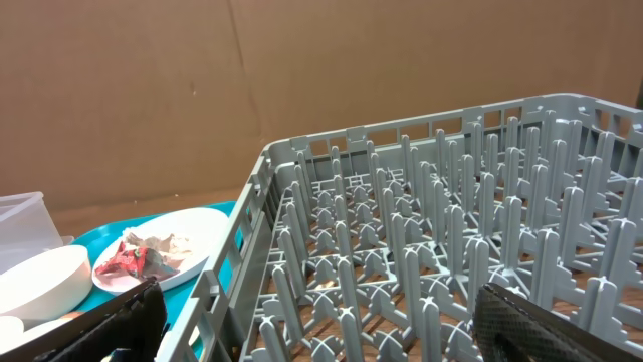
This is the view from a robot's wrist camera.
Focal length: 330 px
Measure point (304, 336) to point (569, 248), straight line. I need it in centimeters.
26.0
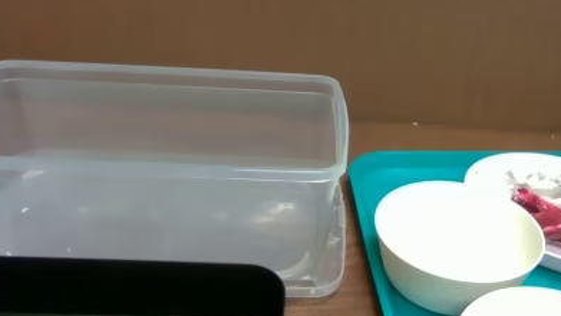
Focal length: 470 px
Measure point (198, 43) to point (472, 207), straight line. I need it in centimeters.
39.1
